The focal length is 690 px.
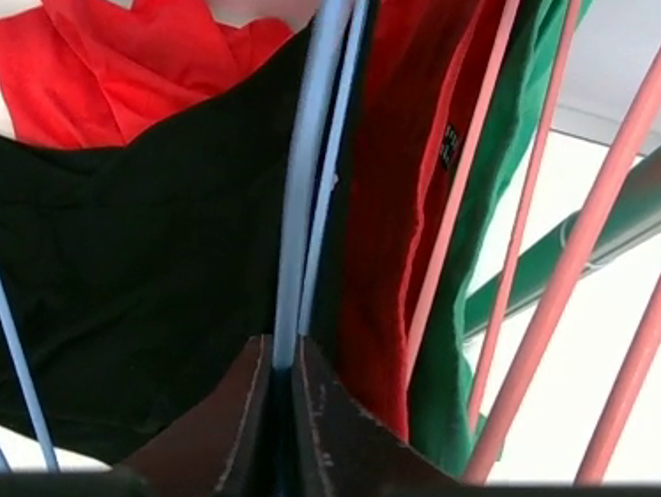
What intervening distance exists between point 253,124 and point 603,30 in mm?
247

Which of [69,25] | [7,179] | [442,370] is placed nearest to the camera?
[442,370]

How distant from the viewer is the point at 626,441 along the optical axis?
513 millimetres

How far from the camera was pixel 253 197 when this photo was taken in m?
0.444

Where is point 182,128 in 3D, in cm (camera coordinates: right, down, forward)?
(-10.4, -8.4, 48.1)

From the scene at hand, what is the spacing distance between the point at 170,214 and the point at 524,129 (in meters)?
0.261

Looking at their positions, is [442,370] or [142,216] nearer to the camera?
[442,370]

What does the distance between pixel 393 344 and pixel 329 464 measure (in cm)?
13.6

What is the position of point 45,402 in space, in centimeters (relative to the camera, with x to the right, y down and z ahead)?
(-19.0, 10.2, 44.2)

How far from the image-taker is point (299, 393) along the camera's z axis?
11.0 centimetres

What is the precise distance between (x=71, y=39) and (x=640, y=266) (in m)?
0.476

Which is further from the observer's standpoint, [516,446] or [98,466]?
[516,446]

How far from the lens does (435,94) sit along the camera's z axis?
0.880 feet

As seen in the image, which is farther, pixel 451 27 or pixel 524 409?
pixel 524 409

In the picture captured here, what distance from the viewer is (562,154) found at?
569 mm

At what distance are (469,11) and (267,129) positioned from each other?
207 mm

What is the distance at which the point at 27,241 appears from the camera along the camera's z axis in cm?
48.2

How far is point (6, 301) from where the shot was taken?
46.3 cm

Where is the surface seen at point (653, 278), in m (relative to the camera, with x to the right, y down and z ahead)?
(0.249, 0.024, 0.549)

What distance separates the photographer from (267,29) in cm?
56.0

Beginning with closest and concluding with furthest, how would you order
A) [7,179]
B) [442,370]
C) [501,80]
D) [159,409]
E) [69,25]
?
[442,370], [501,80], [159,409], [7,179], [69,25]

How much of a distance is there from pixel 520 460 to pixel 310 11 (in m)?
0.378

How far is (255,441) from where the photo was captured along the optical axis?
0.093 meters
